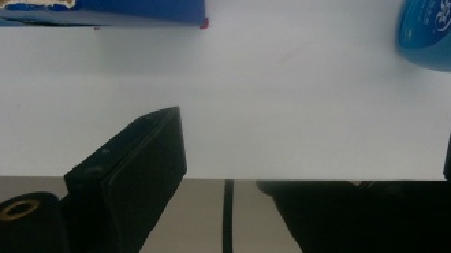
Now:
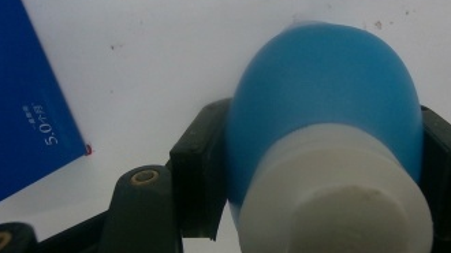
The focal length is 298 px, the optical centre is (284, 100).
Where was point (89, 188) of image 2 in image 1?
[193, 60]
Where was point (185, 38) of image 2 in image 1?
out of view
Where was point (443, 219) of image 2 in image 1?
on the gripper
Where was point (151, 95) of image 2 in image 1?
out of view
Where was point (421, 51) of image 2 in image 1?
out of view
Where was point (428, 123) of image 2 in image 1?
on the gripper
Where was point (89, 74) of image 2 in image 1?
out of view
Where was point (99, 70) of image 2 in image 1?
out of view
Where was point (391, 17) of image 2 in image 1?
out of view
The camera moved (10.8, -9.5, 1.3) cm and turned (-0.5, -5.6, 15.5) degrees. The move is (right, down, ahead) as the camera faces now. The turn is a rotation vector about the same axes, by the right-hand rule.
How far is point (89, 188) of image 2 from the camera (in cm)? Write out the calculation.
Same point in image 1: (193, 60)
Lens distortion: small
With the camera's turn undone = (193, 60) rotated by (0.5, 5.6, -15.5) degrees = (216, 80)
Shift in x = 216 - 89 = 127 px
Pixels from centre = 216 - 284 = -68 px
Depth = (focal length · move right - pixels from centre · move ahead) / shift = (298 · 10.8 - (-68) · 1.3) / 127 = (3218.4 - (-88.4)) / 127 = 3306.8 / 127 = 26.0 cm
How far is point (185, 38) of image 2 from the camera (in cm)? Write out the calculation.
Same point in image 1: out of view, so can't triangulate
Depth ≈ 23.1 cm
